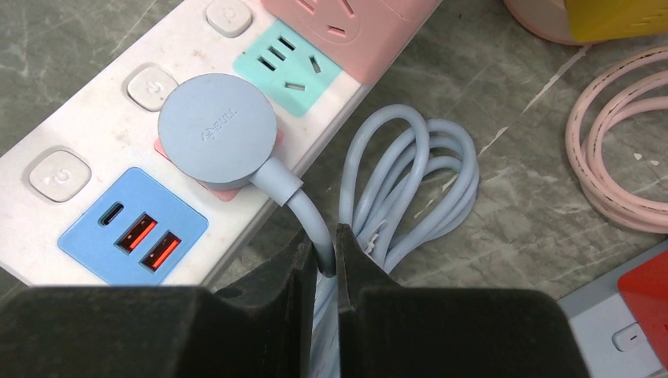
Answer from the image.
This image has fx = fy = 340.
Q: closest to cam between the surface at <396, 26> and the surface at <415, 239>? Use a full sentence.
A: Between the surface at <415, 239> and the surface at <396, 26>, the nearer to the camera turns out to be the surface at <396, 26>.
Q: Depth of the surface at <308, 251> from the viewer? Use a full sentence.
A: The camera is separated from the surface at <308, 251> by 115 millimetres.
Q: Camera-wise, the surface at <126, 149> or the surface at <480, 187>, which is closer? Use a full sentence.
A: Measured from the camera, the closer of the surface at <126, 149> and the surface at <480, 187> is the surface at <126, 149>.
